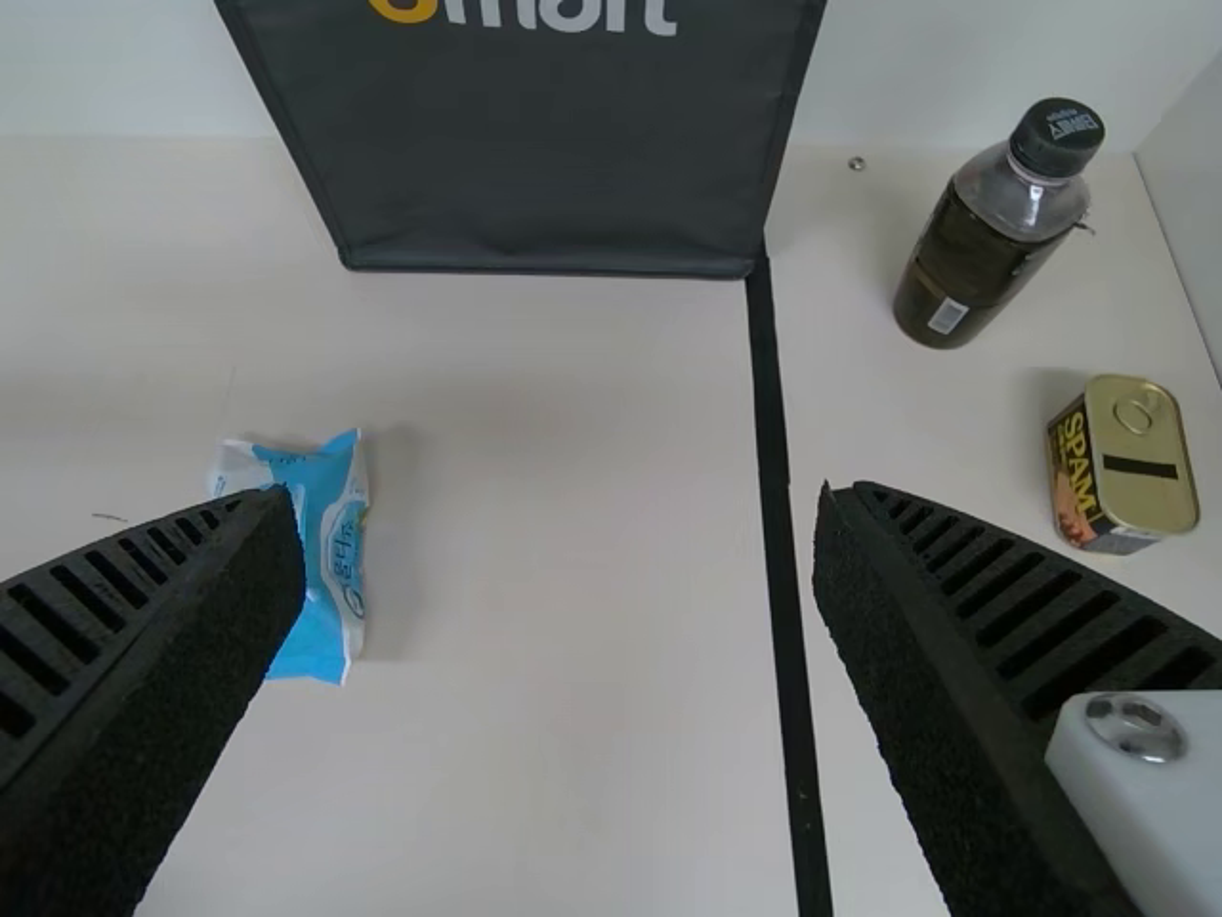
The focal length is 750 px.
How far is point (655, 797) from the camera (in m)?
0.395
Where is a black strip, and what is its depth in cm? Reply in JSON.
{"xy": [760, 316], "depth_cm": 52.7}
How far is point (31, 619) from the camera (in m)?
0.078
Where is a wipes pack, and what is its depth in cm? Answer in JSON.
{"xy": [329, 486], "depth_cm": 41.5}
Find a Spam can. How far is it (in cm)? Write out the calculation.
Pixel: (1117, 447)
Endpoints: (1101, 377), (1134, 550)
Apparent size = √((1134 − 1101)² + (550 − 377)²) = 176 px
Real size ≈ 10.6 cm
Depth = focal length × real size ÷ apparent size = 750 × 10.6 ÷ 176 = 45.2 cm
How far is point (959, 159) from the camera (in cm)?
59.8
